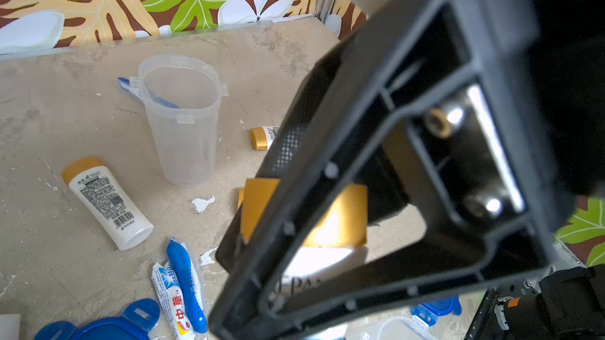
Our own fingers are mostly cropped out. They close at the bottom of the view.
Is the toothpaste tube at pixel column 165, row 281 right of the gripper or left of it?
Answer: left
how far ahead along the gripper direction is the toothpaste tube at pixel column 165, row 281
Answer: About 14.6 centimetres.
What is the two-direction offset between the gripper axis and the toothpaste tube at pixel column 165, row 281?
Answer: Left 14.8 centimetres / down 11.7 centimetres.
